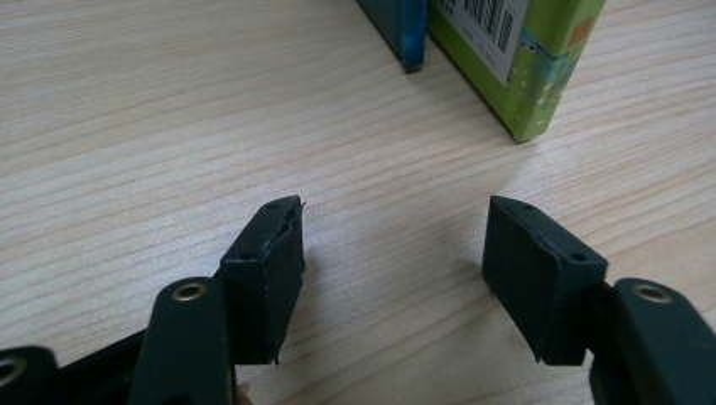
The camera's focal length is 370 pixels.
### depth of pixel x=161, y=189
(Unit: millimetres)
123

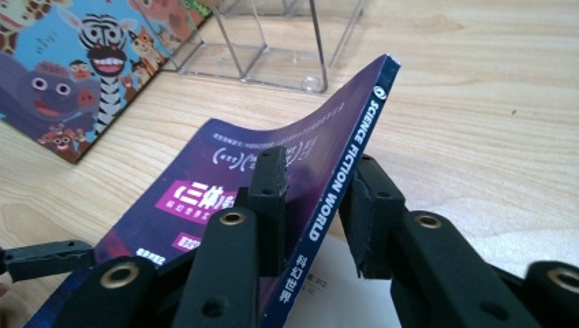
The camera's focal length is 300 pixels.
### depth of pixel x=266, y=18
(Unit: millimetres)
322

